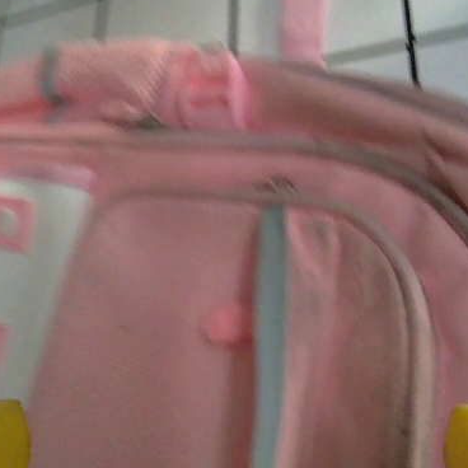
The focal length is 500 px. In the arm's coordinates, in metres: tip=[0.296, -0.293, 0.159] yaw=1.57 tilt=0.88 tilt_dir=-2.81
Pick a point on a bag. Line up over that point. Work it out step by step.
Bag: pixel (238, 275)
Spot straight below the gripper: (317, 432)
Offset right in the image: about -0.025 m
Offset up in the image: about 0.053 m
Image right, in the arm's axes = (cos(yaw), sin(yaw)) = (cos(1.57), sin(1.57)) = (0.001, 1.000)
Image up, in the arm's axes = (-sin(yaw), cos(yaw)) = (-1.000, 0.001)
Move = offset right * image right + offset up * image up = -0.025 * (0.001, 1.000) + 0.053 * (-1.000, 0.001) = (-0.053, -0.025) m
Target = tip + move = (0.296, -0.293) + (-0.053, -0.025) = (0.243, -0.318) m
Length of the move = sqrt((-0.053)^2 + (-0.025)^2) = 0.059 m
Already lined up (within 0.02 m)? 0.059 >= 0.02, so no
